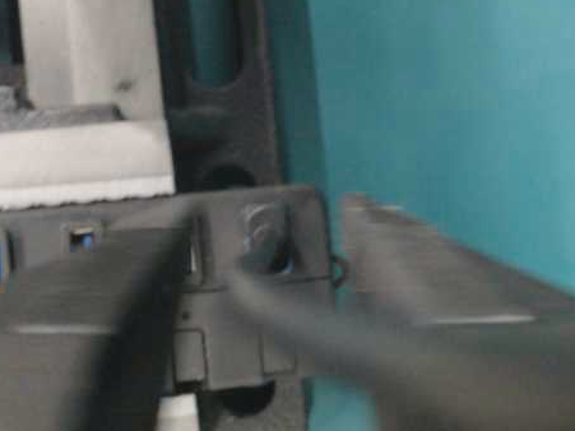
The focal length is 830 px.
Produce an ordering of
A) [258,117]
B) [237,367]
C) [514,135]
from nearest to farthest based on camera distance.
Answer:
[237,367] → [258,117] → [514,135]

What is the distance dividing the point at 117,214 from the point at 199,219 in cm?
1.8

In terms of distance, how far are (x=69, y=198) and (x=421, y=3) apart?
0.421 ft

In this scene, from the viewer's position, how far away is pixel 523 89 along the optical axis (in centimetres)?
25.6

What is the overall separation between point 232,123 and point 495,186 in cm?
8.4

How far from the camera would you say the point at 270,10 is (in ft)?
0.80

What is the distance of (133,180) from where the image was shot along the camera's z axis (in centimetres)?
18.7

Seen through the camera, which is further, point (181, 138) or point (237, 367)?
point (181, 138)

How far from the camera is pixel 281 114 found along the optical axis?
0.24 metres

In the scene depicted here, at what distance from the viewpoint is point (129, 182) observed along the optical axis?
187 mm

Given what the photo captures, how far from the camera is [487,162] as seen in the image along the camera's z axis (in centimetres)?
25.4

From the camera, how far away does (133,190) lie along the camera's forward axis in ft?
0.61

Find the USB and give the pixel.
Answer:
(259, 241)

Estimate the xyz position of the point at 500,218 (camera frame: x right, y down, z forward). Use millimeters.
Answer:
(65, 1, 254)

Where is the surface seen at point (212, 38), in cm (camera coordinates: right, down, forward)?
(-2.2, -5.3, 24.6)

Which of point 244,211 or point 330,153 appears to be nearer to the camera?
point 244,211

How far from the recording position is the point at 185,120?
230 mm

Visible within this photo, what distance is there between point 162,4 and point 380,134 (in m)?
0.07
